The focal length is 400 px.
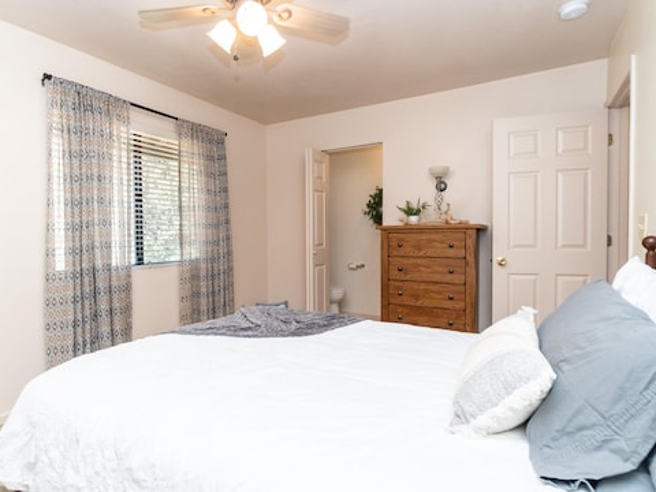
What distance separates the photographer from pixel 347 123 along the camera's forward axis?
4.35 m

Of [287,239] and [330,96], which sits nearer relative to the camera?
[330,96]

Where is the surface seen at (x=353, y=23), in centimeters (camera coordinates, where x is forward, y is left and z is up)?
(257, -16, 142)

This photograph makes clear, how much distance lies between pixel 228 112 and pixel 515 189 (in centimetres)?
291

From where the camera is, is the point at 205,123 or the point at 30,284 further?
the point at 205,123

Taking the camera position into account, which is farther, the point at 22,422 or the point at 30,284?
the point at 30,284

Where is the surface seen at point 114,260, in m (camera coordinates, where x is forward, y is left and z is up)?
(2.96, 1.62, -0.11)

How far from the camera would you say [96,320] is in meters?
2.82

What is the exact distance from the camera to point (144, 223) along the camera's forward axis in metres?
3.32

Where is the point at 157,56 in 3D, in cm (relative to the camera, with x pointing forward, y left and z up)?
(294, 128, 142)

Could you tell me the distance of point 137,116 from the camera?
3.24 m

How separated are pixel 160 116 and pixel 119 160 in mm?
645

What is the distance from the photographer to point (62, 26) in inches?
97.9

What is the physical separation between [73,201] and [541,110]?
3740 millimetres

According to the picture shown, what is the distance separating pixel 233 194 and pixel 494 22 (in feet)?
9.39

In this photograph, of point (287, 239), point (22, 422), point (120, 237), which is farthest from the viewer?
point (287, 239)

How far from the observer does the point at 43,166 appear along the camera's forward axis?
2615 mm

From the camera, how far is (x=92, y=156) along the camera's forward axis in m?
2.79

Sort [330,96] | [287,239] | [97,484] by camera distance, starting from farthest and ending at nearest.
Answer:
1. [287,239]
2. [330,96]
3. [97,484]

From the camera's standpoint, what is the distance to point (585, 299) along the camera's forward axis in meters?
1.29

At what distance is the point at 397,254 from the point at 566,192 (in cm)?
137

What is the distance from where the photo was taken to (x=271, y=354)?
164 cm

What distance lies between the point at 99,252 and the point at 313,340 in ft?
6.25
